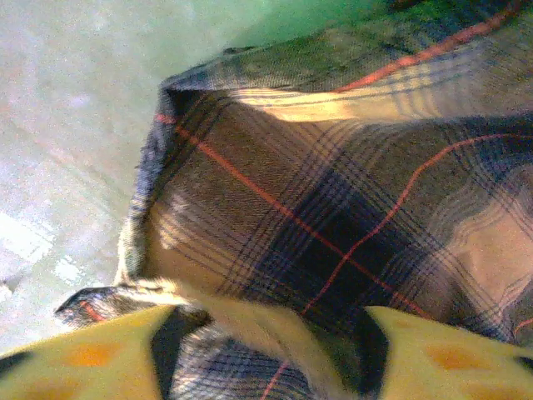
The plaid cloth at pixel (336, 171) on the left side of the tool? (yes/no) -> No.
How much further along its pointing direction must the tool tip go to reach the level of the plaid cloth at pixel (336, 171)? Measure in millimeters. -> 49mm.
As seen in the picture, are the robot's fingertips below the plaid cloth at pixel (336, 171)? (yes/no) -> Yes.
